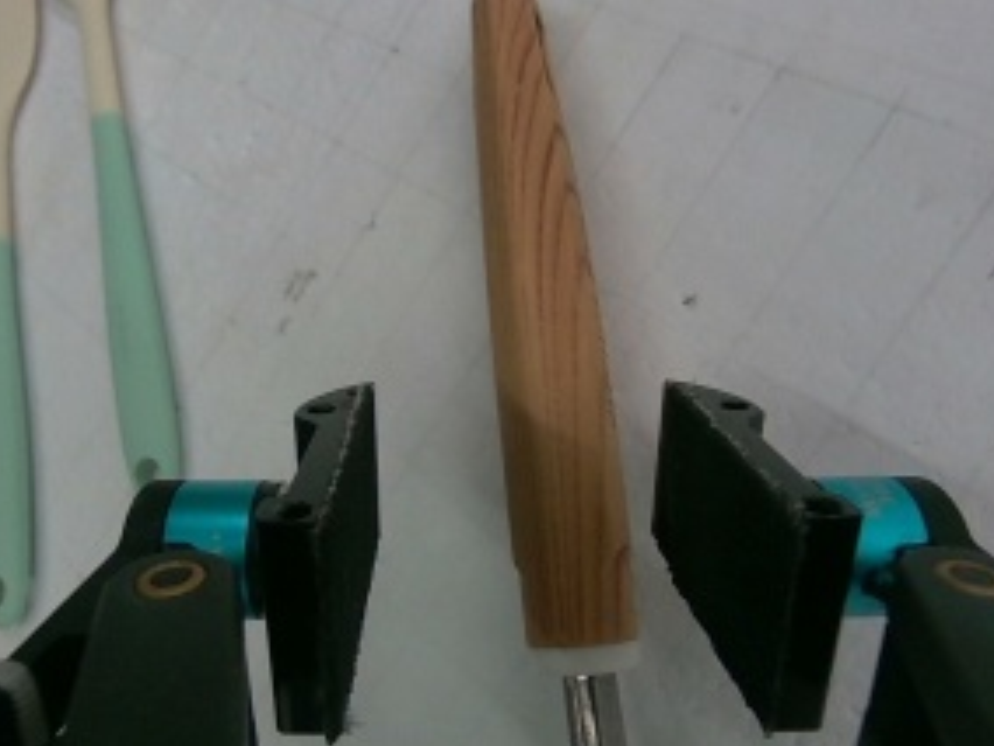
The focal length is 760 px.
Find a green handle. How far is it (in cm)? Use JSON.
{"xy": [1, 397], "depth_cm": 19.5}
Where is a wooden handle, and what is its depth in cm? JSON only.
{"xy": [561, 460], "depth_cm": 11.6}
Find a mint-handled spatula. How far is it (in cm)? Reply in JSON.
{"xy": [1, 54], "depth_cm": 22.7}
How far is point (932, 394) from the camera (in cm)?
11.2
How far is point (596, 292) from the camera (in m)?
0.128
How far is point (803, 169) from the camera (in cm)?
12.5
